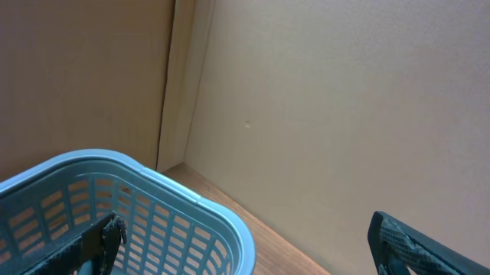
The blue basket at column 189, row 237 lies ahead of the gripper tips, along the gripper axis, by 19.4 cm.
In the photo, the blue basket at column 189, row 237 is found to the left of the gripper.
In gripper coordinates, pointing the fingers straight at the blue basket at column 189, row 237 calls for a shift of 8.2 cm left and 22.1 cm down.
